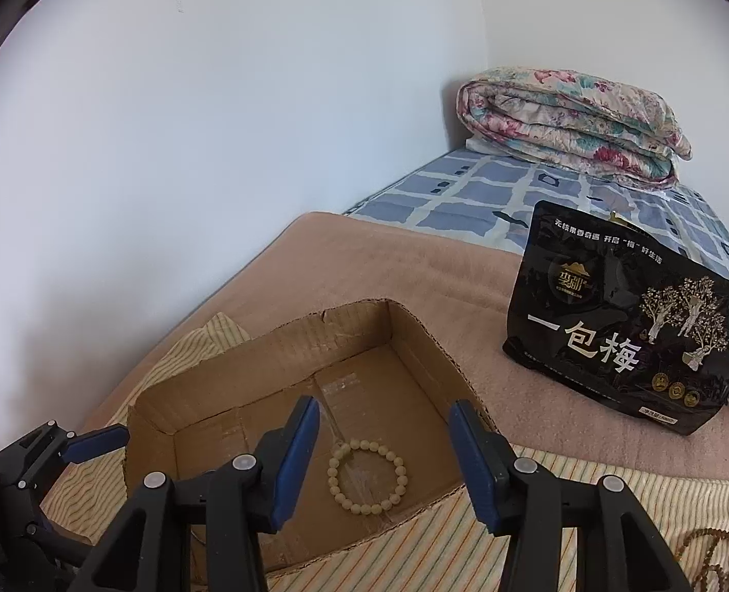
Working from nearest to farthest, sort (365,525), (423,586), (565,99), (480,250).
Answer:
(423,586)
(365,525)
(480,250)
(565,99)

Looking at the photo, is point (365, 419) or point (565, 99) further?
point (565, 99)

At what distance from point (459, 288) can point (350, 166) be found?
0.390 meters

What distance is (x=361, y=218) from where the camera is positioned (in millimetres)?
582

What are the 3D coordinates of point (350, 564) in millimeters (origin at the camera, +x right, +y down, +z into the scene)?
(-12, 183, 159)

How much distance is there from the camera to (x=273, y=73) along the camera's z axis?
1.304 feet

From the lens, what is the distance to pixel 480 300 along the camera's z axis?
348mm

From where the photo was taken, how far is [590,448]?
189 millimetres

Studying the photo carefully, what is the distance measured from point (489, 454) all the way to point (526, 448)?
170 millimetres

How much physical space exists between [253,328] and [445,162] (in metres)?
0.737

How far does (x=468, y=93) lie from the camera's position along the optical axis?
0.766 metres

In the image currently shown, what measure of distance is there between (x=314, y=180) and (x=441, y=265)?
0.987ft

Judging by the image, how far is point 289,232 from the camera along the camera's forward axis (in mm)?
518

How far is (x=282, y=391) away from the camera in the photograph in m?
0.279

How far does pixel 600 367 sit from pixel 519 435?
0.307 feet

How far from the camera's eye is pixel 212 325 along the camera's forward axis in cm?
36.9

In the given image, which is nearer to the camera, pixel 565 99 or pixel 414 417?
pixel 414 417

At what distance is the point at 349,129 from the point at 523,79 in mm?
554

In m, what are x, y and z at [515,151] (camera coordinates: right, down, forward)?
(0.450, -0.452, 0.811)

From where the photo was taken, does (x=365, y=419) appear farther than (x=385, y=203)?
No

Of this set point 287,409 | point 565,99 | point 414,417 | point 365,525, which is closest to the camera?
point 365,525

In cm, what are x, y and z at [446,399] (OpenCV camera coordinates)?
(6.3, 7.9, 22.8)

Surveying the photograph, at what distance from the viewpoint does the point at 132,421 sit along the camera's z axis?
20.0 cm
